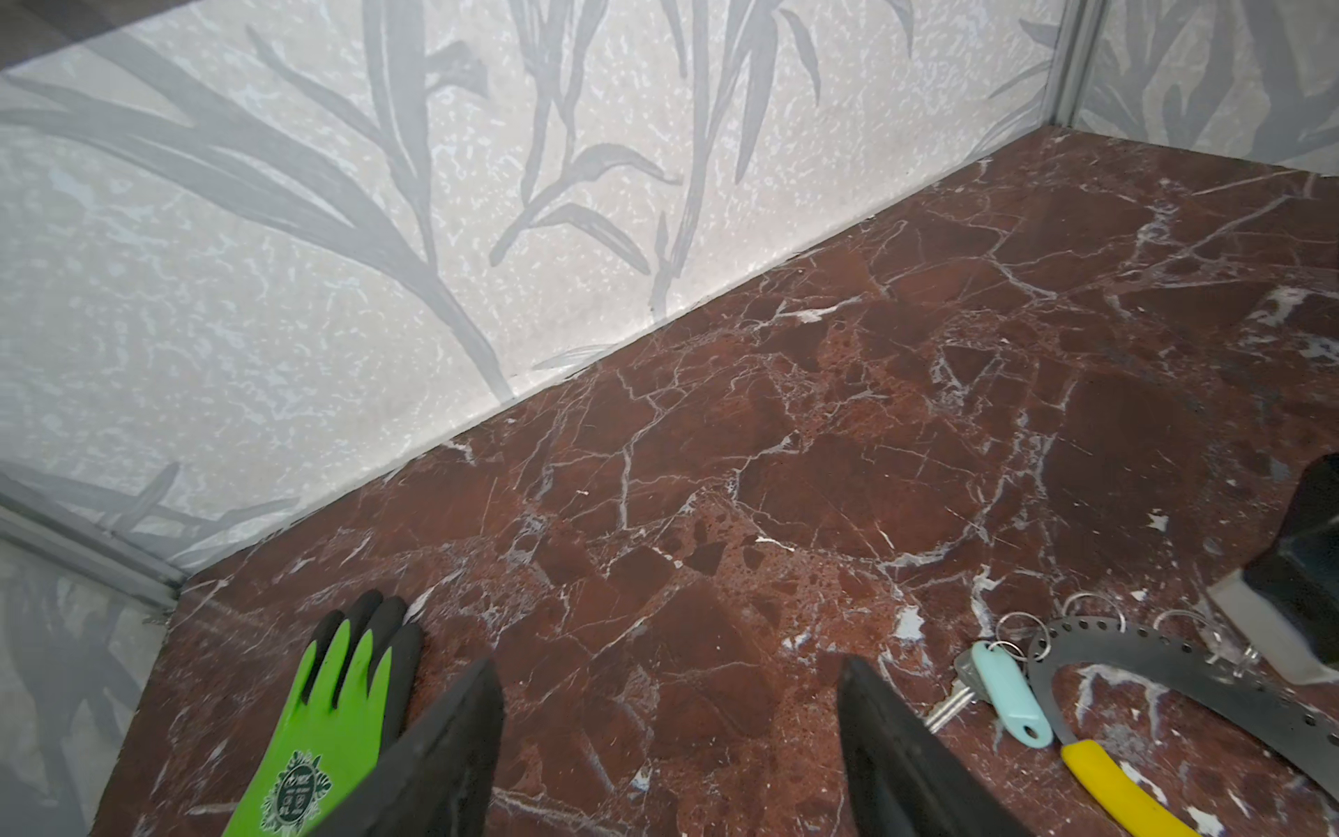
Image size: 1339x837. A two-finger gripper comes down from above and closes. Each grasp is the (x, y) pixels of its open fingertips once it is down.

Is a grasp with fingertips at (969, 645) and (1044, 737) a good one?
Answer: No

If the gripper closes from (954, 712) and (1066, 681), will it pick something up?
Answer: Yes

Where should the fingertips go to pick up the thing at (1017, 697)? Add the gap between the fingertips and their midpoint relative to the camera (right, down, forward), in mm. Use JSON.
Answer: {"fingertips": [[962, 700], [1047, 677]], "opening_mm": 44, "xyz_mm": [174, 131, 242]}

